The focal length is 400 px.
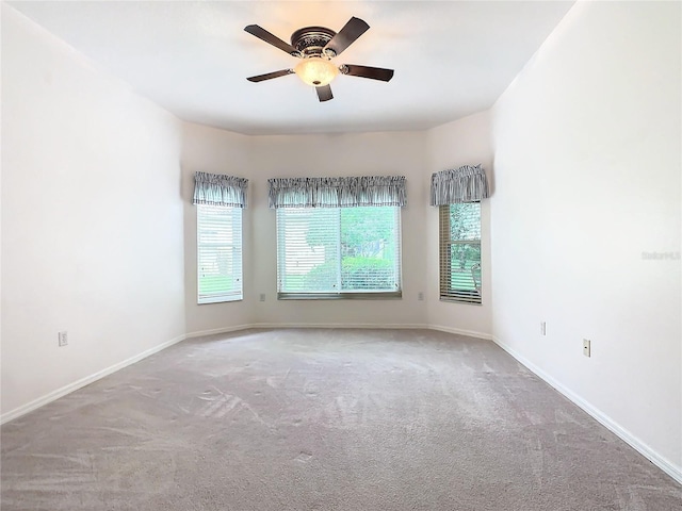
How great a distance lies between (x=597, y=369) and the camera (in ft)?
8.39

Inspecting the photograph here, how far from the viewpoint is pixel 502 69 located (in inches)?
144

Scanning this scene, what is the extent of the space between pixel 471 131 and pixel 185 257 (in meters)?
3.89

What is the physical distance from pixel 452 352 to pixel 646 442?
2.15 m

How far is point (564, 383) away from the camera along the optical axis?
2.97 meters

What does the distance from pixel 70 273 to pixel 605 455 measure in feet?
12.6

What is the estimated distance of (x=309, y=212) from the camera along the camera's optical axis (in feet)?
18.6

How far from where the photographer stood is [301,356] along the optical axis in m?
4.16

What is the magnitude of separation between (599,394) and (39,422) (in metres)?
3.60

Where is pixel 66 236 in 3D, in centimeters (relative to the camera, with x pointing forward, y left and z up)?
(317, 217, 15)

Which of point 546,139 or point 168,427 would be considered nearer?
point 168,427

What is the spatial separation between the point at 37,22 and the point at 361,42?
2.34 meters

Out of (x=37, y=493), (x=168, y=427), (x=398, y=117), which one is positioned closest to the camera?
(x=37, y=493)

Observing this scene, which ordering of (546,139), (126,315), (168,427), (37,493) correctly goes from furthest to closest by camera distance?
1. (126,315)
2. (546,139)
3. (168,427)
4. (37,493)

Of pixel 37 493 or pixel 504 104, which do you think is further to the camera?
pixel 504 104

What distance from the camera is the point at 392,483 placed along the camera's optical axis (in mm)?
1886

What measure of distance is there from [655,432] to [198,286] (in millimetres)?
4686

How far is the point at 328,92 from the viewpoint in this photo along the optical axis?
342 cm

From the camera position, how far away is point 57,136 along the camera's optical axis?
121 inches

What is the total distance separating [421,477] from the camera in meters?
1.93

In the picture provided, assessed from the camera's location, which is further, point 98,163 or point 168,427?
point 98,163

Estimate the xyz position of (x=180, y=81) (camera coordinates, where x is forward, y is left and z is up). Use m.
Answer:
(3.82, 1.53, 1.66)

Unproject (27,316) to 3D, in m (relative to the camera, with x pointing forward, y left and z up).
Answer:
(2.81, 2.20, -0.43)
